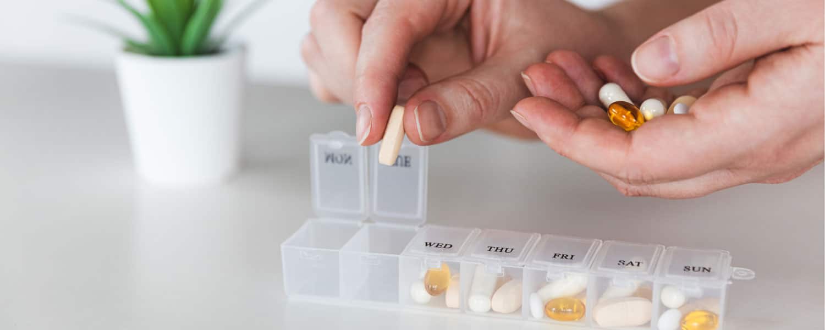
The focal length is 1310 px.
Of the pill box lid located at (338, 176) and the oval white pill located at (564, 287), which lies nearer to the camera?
The oval white pill
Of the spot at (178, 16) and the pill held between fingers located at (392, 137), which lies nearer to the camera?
The pill held between fingers located at (392, 137)
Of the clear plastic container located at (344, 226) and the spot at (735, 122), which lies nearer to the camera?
The spot at (735, 122)
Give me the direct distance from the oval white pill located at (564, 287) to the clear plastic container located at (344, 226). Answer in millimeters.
Around 85 millimeters
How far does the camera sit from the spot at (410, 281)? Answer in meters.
Around 0.410 meters
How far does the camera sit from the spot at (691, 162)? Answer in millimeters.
Around 387 millimeters
